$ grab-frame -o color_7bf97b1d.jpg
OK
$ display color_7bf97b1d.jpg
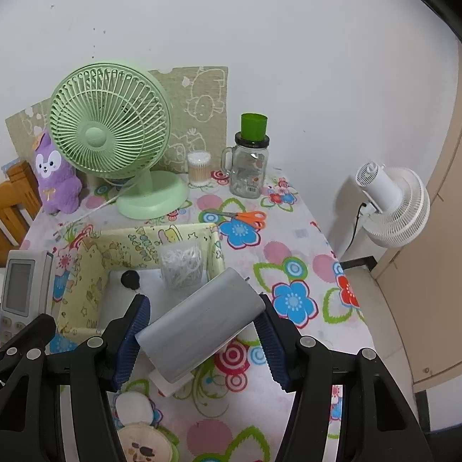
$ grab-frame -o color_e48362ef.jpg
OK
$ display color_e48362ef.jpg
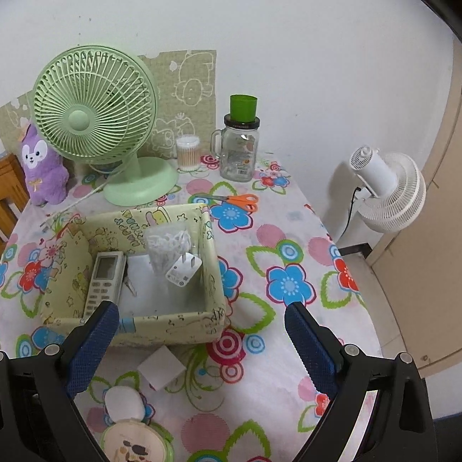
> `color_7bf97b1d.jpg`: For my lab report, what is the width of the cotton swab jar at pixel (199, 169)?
~5.2 centimeters.
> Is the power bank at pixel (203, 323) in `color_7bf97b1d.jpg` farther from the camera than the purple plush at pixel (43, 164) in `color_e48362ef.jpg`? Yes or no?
No.
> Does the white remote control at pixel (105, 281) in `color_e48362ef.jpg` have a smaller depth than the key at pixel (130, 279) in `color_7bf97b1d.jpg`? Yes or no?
Yes.
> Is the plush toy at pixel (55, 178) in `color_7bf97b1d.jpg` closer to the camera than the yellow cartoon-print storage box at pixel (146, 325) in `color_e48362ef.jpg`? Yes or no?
No.
